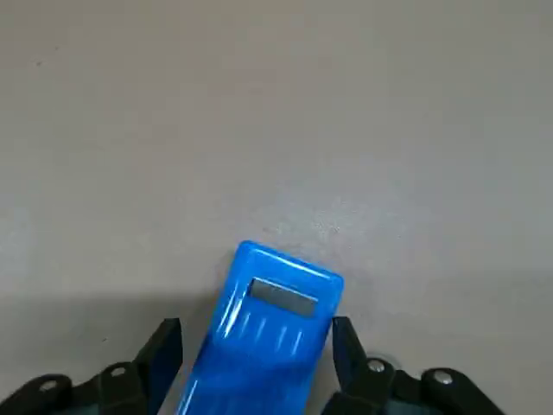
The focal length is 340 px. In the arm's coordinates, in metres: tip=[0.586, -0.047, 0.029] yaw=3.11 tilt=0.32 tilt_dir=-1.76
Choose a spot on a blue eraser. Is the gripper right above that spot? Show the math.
Blue eraser: at (263, 333)
Going straight down, the gripper lands at: (259, 326)
Gap right in the picture: about 0.002 m
Gap up in the picture: about -0.002 m
Picture right, in the arm's axes = (cos(yaw), sin(yaw)) = (cos(3.11), sin(3.11)) = (-1.000, 0.032)
Picture up, in the arm's axes = (-sin(yaw), cos(yaw)) = (-0.032, -1.000)
Move = gap right * picture right + gap up * picture up = 0.002 * (-1.000, 0.032) + (-0.002) * (-0.032, -1.000) = (-0.002, 0.002) m
Target = tip + move = (0.586, -0.047) + (-0.002, 0.002) = (0.584, -0.045) m
Length of the move = sqrt((-0.002)^2 + 0.002^2) = 0.003 m
Lined up (within 0.02 m)? 0.003 < 0.02, so yes
